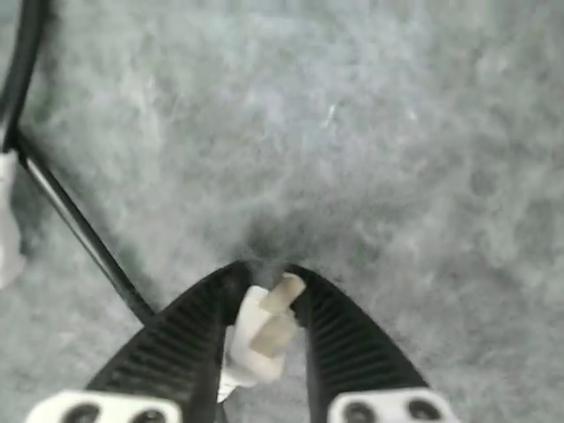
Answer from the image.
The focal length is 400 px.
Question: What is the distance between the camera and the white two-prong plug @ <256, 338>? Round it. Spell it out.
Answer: Eleven centimetres.

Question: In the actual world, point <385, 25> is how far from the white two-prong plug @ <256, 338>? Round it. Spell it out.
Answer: Nine centimetres.

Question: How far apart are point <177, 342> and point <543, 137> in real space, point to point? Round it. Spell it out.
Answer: Ten centimetres.

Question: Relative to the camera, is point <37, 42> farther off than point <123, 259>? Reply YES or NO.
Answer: NO.

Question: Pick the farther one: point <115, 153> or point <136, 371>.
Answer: Point <115, 153>.

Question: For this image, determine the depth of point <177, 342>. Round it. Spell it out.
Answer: Nine centimetres.

